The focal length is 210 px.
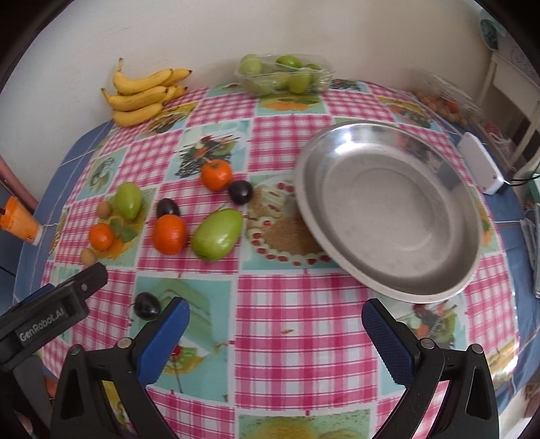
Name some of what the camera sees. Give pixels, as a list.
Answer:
- plain cream-white wall (209, 36)

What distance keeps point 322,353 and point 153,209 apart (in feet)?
0.818

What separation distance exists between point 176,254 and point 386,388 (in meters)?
0.245

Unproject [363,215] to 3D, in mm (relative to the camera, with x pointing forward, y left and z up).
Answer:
(205, -95, 23)

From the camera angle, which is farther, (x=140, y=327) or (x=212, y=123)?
(x=212, y=123)

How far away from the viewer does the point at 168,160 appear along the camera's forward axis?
0.271m

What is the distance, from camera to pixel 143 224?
0.224 meters

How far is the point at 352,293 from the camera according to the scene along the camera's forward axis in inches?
6.74

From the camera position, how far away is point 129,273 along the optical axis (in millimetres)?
195

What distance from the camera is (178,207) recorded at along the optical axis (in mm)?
213

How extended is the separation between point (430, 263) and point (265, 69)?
0.426 metres

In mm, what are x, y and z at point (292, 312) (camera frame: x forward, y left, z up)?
(169, -16, -64)

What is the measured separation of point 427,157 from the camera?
0.217 m

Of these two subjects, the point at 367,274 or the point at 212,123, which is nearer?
the point at 367,274

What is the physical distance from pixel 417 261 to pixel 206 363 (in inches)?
8.91

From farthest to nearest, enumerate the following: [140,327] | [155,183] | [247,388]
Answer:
[155,183], [140,327], [247,388]

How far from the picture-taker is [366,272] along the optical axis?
171 millimetres

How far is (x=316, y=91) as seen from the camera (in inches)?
12.56
